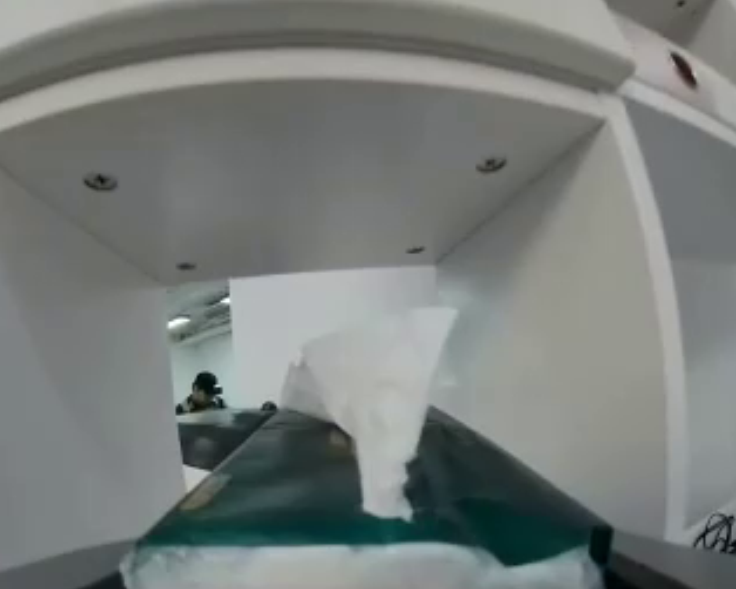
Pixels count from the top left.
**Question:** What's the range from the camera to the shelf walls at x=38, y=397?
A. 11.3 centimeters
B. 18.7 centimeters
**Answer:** A

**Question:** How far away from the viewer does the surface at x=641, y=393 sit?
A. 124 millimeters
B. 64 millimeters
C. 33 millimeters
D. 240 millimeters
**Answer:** A

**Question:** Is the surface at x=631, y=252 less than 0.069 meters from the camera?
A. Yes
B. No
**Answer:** B

